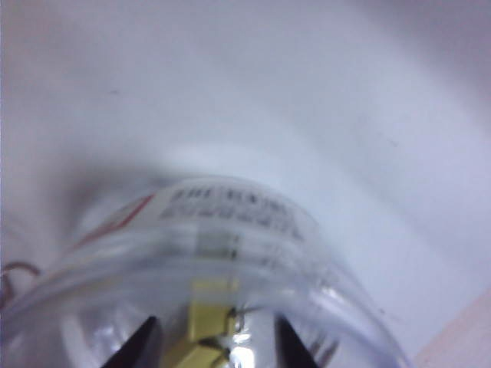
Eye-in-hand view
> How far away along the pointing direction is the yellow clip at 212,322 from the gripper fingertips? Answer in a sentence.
For the fingertips to be even with the yellow clip at 212,322, the arm must advance 20 millimeters.
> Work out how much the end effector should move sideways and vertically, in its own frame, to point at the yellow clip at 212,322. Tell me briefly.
Go 5 millimeters left and 23 millimeters down.
